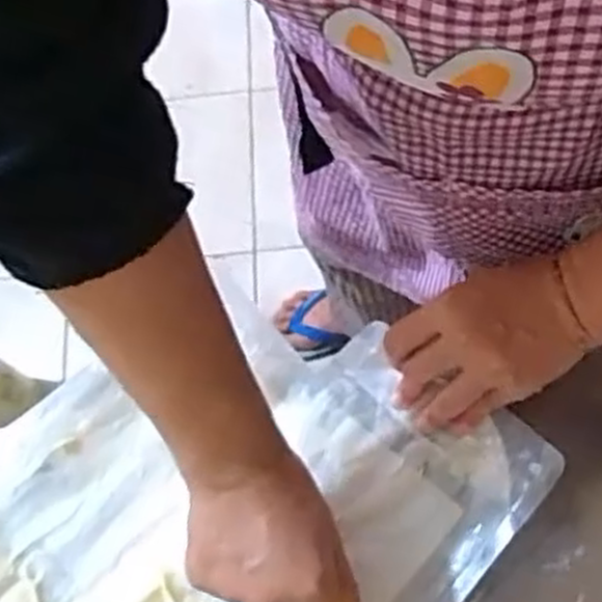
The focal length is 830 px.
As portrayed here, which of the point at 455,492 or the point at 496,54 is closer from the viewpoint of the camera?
the point at 496,54

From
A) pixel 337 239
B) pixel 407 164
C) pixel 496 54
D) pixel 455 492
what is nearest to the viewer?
pixel 496 54

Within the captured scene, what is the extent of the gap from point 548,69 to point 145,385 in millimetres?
237

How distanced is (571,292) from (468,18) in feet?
0.807

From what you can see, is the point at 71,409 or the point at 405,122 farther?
the point at 71,409

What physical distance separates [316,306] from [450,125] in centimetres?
90.3

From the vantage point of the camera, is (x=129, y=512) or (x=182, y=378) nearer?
(x=182, y=378)

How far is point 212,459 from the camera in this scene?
40.7cm

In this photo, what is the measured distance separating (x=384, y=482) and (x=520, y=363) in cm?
11.6

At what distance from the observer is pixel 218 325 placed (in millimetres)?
401

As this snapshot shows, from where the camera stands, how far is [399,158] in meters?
0.417

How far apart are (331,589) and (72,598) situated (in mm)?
172

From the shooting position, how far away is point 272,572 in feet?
1.358

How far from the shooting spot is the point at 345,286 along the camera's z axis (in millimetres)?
942

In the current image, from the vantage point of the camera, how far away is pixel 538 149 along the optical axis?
14.93 inches

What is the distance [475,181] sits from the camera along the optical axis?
0.409 metres

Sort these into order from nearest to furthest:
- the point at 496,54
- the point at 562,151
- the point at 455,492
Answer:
the point at 496,54 → the point at 562,151 → the point at 455,492

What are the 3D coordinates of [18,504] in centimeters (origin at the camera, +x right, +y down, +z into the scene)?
(-16.5, 12.3, 51.9)

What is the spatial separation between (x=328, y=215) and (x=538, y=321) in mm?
314

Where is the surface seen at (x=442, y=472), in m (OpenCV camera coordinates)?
(0.086, 0.104, 0.488)

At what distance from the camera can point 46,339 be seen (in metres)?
1.427

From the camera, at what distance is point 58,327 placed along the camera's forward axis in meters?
1.428

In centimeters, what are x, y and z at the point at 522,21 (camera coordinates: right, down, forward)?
(5.5, -6.9, 20.5)
